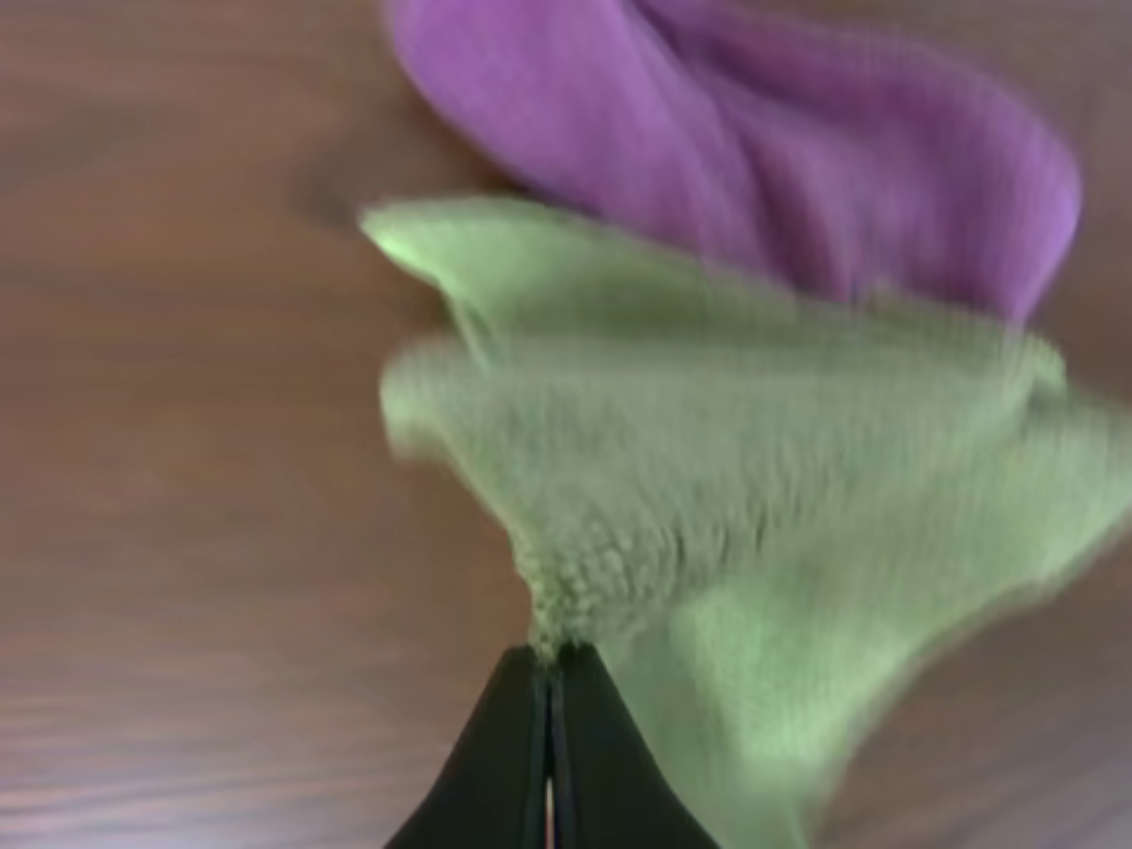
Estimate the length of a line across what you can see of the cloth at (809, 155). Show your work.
True size ≈ 19.9 cm
Endpoints: (402, 63), (1076, 216)
Apparent size = √((1076 - 402)² + (216 - 63)²) = 691 px
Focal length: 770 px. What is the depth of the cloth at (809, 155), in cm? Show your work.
Distance = focal length × true size / apparent size = 770 × 19.9 / 691 = 22.2 cm
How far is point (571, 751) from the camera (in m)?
0.067
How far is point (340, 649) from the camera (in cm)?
21.8
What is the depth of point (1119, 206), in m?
0.279
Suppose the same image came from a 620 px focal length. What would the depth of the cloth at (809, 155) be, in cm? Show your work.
Distance = focal length × true size / apparent size = 620 × 19.9 / 691 = 17.9 cm
